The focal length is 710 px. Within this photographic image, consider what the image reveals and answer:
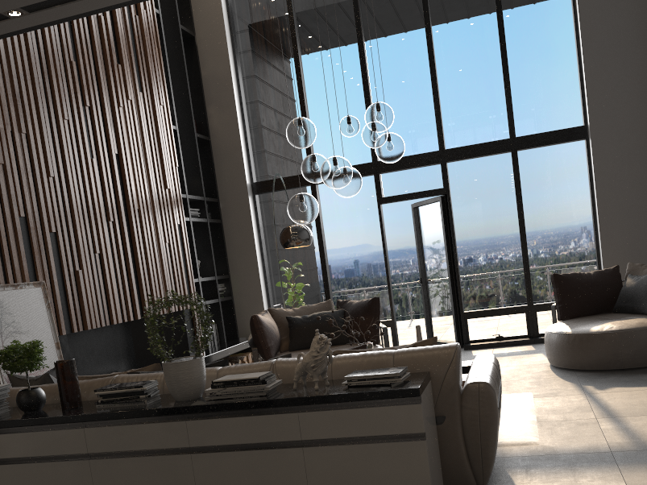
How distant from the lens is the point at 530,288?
873 cm

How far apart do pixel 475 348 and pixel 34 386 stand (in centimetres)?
591

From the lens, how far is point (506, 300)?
8.91 metres

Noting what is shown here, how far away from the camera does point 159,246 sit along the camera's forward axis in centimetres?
747

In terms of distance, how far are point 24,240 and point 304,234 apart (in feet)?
8.04

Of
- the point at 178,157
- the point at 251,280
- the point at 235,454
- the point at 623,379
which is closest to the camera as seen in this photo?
the point at 235,454

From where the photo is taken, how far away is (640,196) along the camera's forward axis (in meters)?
8.27

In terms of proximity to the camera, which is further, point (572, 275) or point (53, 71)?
point (572, 275)

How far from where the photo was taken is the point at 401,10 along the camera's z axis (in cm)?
927

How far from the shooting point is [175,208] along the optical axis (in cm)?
798

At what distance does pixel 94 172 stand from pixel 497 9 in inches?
206

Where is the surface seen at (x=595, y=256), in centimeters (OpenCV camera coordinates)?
(330, 18, 865)

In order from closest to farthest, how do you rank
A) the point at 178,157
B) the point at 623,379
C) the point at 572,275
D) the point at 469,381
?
1. the point at 469,381
2. the point at 623,379
3. the point at 572,275
4. the point at 178,157

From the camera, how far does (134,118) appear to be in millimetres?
7393

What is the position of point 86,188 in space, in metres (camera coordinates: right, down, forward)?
(-2.10, -0.47, 6.34)

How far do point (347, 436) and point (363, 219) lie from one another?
21.0 ft

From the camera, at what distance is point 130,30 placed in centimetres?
767

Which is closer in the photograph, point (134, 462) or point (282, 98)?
point (134, 462)

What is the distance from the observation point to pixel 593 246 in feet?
28.4

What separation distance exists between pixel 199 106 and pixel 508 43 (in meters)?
3.99

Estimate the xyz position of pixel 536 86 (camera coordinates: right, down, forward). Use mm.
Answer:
(2567, -1858, 8840)

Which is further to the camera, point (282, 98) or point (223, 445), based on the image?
point (282, 98)

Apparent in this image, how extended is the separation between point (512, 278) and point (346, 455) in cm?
622
